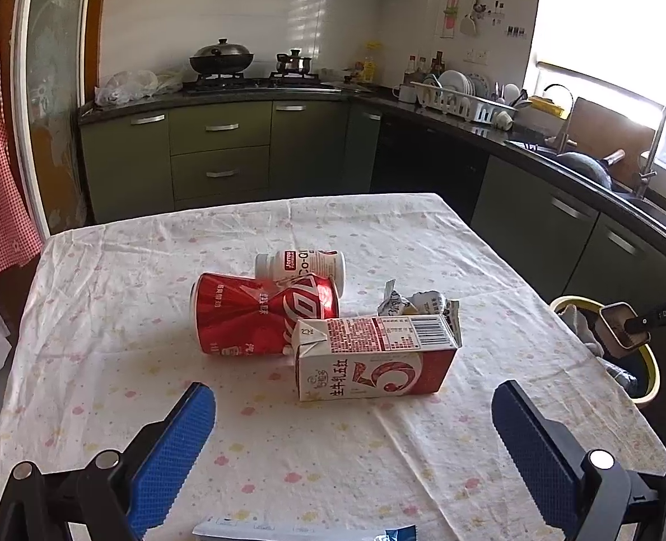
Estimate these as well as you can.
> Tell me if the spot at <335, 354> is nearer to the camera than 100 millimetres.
nope
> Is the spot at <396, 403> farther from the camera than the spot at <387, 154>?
nope
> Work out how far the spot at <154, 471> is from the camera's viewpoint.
66 millimetres
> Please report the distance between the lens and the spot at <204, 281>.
244 millimetres
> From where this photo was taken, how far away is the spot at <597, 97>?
992 millimetres
